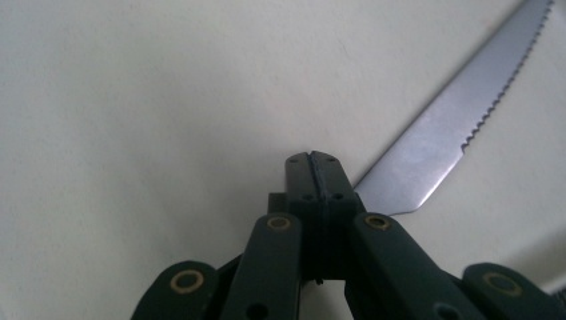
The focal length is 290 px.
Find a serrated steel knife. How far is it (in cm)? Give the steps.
Location: (454, 114)
Opposite edges: (444, 91), (481, 123)
Span in pixels = sqrt((481 - 444)^2 + (123 - 91)^2) = 49 px
Real span ≈ 1.8 cm
Distance from the camera = focal length * real span / span in pixels = 290 * 1.8 / 49 = 10.7 cm
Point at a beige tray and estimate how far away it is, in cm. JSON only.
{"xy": [132, 100], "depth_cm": 12.1}
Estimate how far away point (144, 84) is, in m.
0.121
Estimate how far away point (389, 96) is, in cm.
11.0
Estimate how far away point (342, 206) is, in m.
0.076
